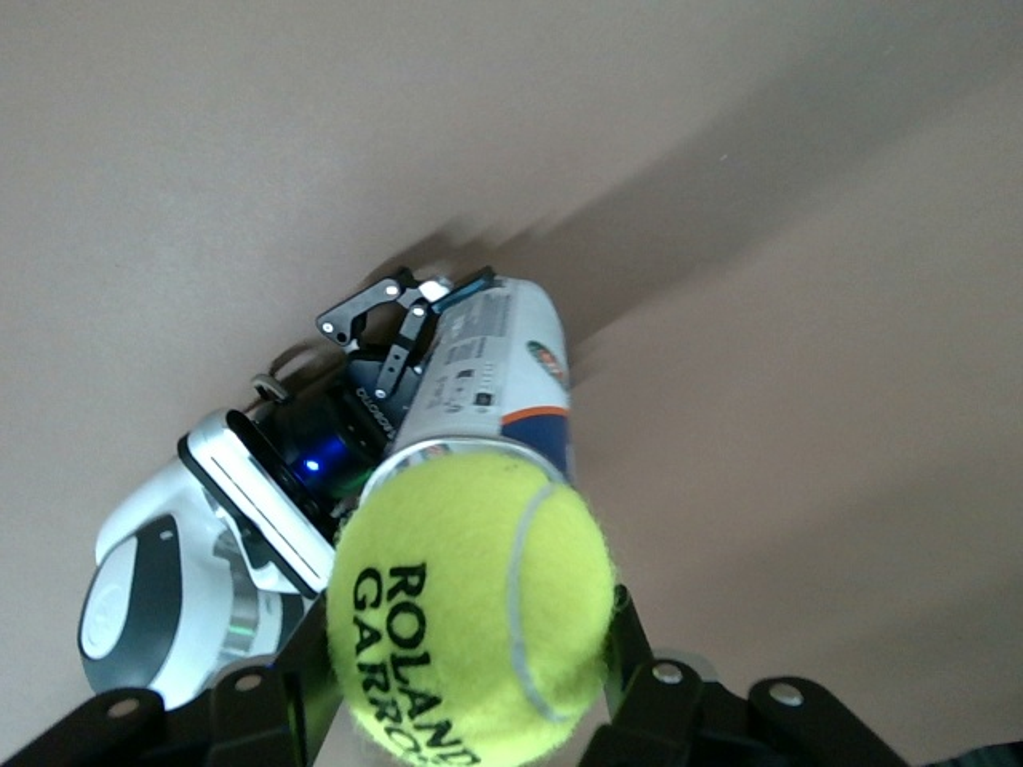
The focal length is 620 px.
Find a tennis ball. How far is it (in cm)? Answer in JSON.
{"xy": [470, 592], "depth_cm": 11.7}
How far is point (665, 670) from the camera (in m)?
0.11
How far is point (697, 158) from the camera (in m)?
0.34
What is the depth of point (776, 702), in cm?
10.2
